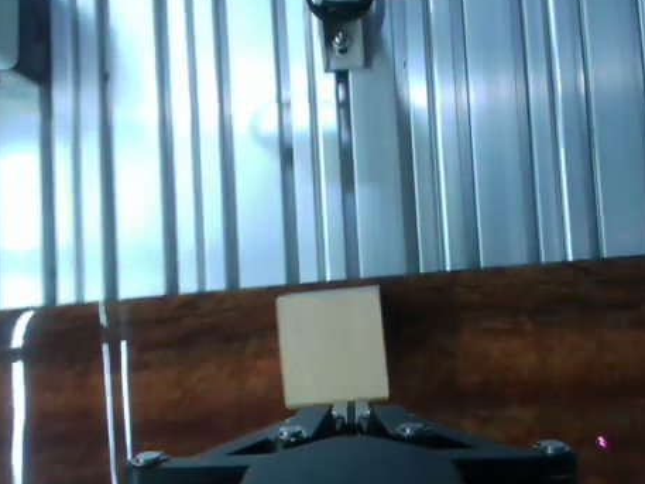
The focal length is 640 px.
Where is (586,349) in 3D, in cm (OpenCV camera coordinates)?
(16.8, 6.8, 39.7)

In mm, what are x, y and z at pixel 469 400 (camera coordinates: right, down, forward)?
(93, 101, 402)

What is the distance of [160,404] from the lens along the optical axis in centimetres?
41.7

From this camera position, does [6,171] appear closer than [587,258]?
No

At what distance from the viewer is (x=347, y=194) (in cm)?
41.6

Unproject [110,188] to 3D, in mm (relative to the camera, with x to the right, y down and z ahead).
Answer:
(-138, -35, 429)

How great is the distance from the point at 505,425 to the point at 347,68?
0.824 ft

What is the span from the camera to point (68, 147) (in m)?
0.43

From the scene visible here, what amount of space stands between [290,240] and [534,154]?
16.9cm

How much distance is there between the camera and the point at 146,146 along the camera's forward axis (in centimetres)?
42.8

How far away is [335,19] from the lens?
1.353 feet

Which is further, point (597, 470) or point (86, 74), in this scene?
point (86, 74)

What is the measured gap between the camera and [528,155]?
0.41 meters

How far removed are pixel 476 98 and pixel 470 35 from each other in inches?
1.63

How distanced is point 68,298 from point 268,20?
22.4 centimetres

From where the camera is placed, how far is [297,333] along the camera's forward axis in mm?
355

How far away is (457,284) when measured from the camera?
1.332ft

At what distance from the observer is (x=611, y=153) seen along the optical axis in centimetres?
40.3

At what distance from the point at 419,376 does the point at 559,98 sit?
0.662 feet

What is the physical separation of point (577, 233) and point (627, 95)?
0.10 meters

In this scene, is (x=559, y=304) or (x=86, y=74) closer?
(x=559, y=304)
